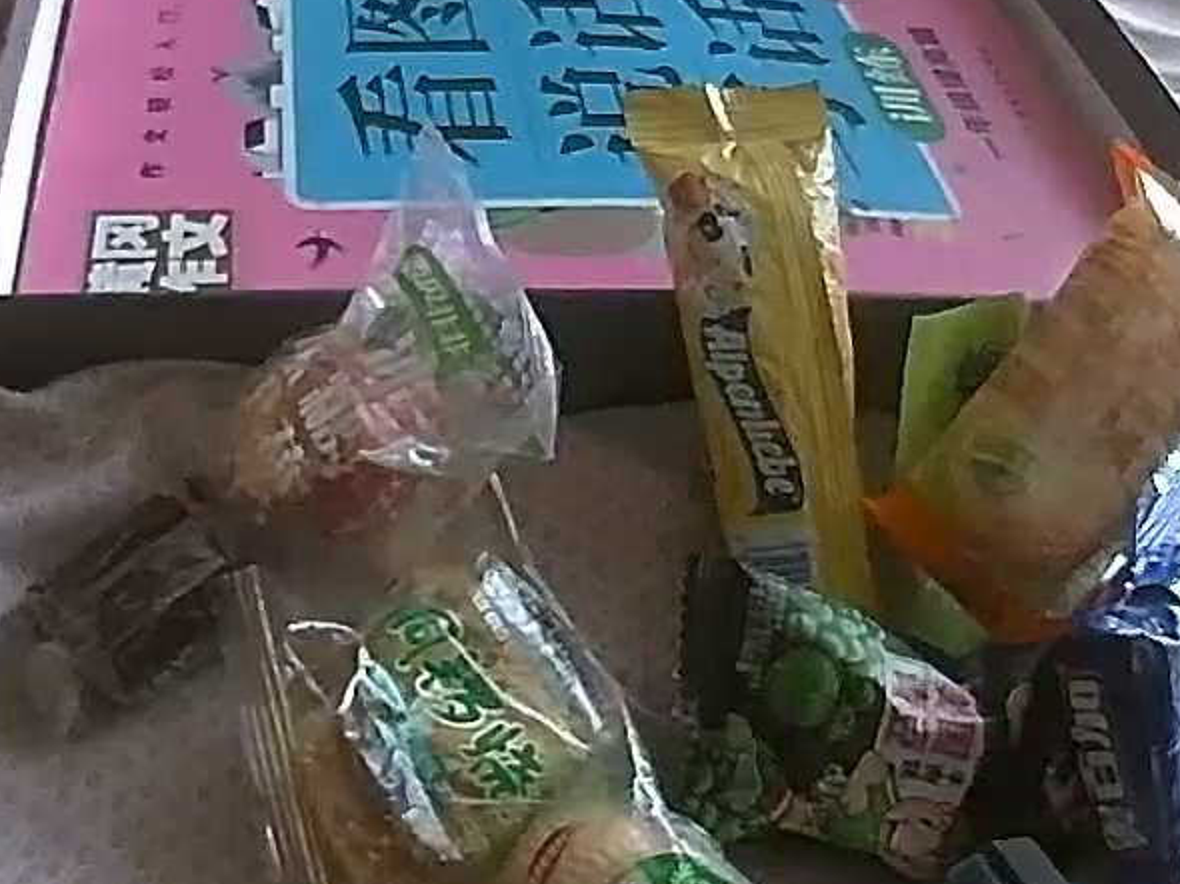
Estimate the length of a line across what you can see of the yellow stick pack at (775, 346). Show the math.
Real span ≈ 3.0 cm
Edge pixels: (689, 367), (851, 329)
Span in pixels = √((851 - 689)² + (367 - 329)²) = 166 px
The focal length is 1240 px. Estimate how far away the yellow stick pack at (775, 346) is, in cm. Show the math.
Depth = focal length · real span / span in pixels = 1240 · 3.0 / 166 = 22.4 cm
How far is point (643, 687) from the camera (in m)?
0.21
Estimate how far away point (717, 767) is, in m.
0.20
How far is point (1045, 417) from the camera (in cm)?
20.4
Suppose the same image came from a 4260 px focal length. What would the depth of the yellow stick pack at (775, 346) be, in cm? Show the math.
Depth = focal length · real span / span in pixels = 4260 · 3.0 / 166 = 77.0 cm
